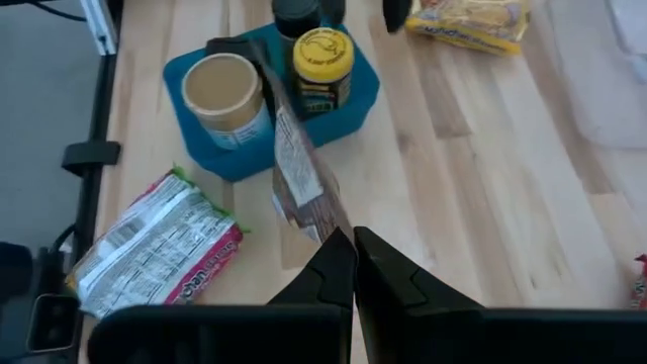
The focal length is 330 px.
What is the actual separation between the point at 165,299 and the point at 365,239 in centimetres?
23.3

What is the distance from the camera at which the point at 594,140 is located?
347mm

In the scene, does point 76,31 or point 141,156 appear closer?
point 141,156

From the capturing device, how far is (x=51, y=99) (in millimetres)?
1438

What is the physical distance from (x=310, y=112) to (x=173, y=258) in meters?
0.175

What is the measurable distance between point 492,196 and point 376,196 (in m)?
0.117

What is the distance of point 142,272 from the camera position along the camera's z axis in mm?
266

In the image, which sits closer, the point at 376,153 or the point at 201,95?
the point at 201,95

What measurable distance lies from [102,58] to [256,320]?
1.630 feet

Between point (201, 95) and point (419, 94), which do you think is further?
point (419, 94)

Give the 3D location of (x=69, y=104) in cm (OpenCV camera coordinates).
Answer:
(-111.8, -34.8, 142.5)

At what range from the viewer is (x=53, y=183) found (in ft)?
4.213

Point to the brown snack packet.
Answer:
(303, 188)

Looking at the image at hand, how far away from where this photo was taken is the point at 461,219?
32.3 centimetres

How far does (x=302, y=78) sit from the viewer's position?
10.77 inches

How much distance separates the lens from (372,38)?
41.1cm

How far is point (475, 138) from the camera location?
355 millimetres

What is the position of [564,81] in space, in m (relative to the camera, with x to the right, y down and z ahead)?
(0.281, -0.119, 0.378)
